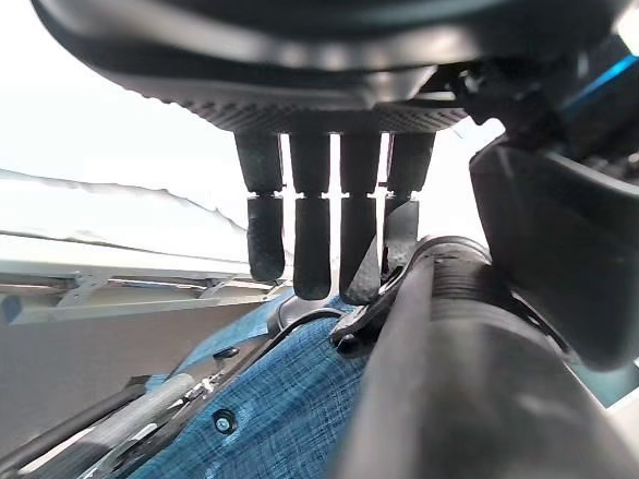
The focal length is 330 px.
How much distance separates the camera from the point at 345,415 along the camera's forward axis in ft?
0.420

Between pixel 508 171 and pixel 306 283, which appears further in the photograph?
pixel 306 283

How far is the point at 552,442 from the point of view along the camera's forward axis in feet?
0.125

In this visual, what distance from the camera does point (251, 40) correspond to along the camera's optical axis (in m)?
0.052

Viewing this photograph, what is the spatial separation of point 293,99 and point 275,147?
4.1 cm

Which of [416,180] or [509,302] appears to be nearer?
[509,302]

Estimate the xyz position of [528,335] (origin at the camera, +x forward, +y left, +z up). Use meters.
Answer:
(0.057, -0.038, -0.017)

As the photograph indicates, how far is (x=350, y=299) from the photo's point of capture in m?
0.112

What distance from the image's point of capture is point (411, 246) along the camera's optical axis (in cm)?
11.0

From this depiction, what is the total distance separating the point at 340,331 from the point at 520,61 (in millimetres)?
88

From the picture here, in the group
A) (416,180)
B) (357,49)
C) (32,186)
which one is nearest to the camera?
(357,49)

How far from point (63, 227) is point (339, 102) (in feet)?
1.002

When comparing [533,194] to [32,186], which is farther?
[32,186]

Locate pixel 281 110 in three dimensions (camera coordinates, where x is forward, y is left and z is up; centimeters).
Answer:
(7.4, 0.8, 2.8)

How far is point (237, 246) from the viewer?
463 mm

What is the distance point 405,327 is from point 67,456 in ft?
1.146

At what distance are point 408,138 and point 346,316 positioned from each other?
0.063 m

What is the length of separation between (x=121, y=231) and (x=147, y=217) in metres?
0.031

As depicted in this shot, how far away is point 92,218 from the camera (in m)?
0.303

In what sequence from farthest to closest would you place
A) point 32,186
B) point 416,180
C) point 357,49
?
1. point 32,186
2. point 416,180
3. point 357,49

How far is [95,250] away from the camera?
0.997 ft

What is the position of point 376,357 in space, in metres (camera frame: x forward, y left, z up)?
(0.064, -0.011, -0.023)

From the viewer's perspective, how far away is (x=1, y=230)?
9.75 inches
